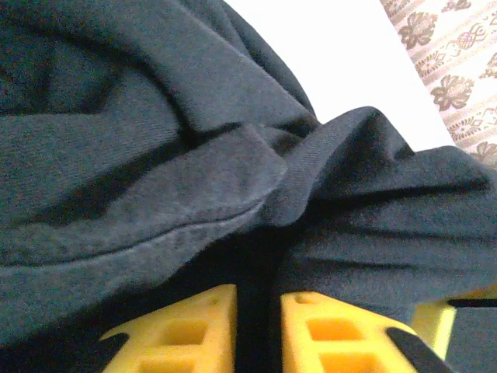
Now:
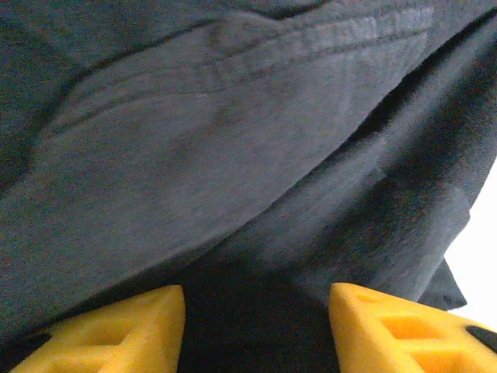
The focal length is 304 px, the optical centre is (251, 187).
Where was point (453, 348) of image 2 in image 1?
on the gripper
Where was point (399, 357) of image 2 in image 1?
on the gripper
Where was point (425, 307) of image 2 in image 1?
on the gripper
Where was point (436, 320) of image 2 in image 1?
on the gripper
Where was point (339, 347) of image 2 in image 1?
on the gripper
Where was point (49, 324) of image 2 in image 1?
on the gripper
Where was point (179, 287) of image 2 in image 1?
on the gripper
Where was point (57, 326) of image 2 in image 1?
on the gripper
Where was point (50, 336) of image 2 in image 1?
on the gripper
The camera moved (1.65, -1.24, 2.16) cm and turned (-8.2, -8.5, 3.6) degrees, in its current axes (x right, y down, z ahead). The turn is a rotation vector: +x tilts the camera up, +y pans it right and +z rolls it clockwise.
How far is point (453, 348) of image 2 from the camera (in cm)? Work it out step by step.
In image 1: it moves with the camera, so can't triangulate
Depth by eye: about 5.8 cm
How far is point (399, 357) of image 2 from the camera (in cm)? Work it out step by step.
In image 1: it moves with the camera, so can't triangulate
Depth by eye: about 5.5 cm
